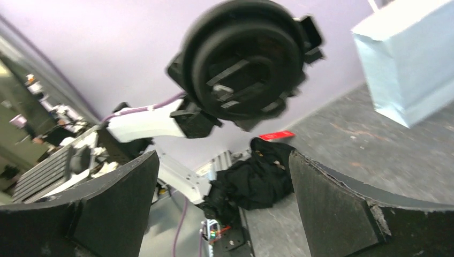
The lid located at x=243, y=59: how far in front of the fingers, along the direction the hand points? 42 mm
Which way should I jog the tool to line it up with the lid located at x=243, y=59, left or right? Right
